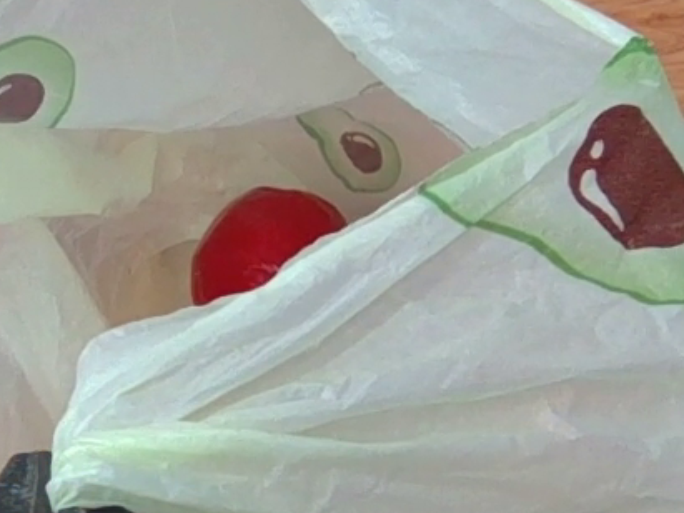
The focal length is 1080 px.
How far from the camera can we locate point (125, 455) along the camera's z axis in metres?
0.12

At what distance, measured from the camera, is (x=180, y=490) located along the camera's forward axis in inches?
4.89

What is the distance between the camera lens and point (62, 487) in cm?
12.0

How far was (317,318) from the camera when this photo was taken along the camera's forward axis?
5.41 inches
